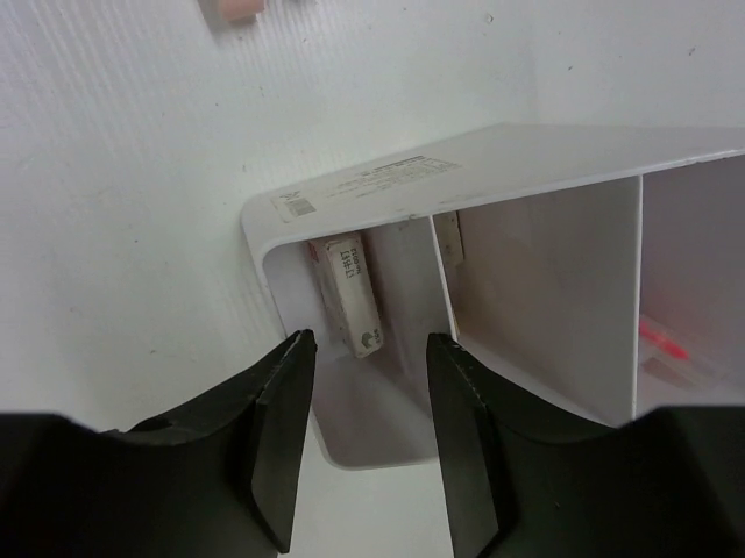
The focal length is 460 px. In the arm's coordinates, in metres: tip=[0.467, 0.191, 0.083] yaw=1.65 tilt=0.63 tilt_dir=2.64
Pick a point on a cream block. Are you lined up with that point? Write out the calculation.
Cream block: at (346, 291)
Going straight down, the gripper lands at: (324, 289)
Gap right in the picture ≈ 0.007 m
Gap up in the picture ≈ 0.001 m
Picture right, in the arm's axes = (cos(yaw), sin(yaw)) = (cos(1.65), sin(1.65)) = (-0.079, 0.997)
Picture up, in the arm's axes = (-sin(yaw), cos(yaw)) = (-0.997, -0.079)
Move = gap right × picture right + gap up × picture up = 0.007 × (-0.079, 0.997) + 0.001 × (-0.997, -0.079) = (-0.002, 0.007) m
Goal = tip + move = (0.467, 0.191) + (-0.002, 0.007) = (0.465, 0.198) m
Length of the move = √((-0.002)² + 0.007²) = 0.007 m
Lined up (within 0.02 m)? 0.007 < 0.02, so yes
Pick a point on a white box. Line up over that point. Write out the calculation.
White box: at (524, 174)
Going straight down, the gripper lands at: (324, 289)
Gap right in the picture ≈ 0.040 m
Gap up in the picture ≈ 0.053 m
Picture right, in the arm's axes = (cos(yaw), sin(yaw)) = (cos(1.65), sin(1.65)) = (-0.079, 0.997)
Picture up, in the arm's axes = (-sin(yaw), cos(yaw)) = (-0.997, -0.079)
Move = gap right × picture right + gap up × picture up = 0.040 × (-0.079, 0.997) + 0.053 × (-0.997, -0.079) = (-0.056, 0.036) m
Goal = tip + move = (0.467, 0.191) + (-0.056, 0.036) = (0.411, 0.227) m
Length of the move = √((-0.056)² + 0.036²) = 0.067 m
Lined up before moving (within 0.02 m)? 0.067 ≥ 0.02, so no
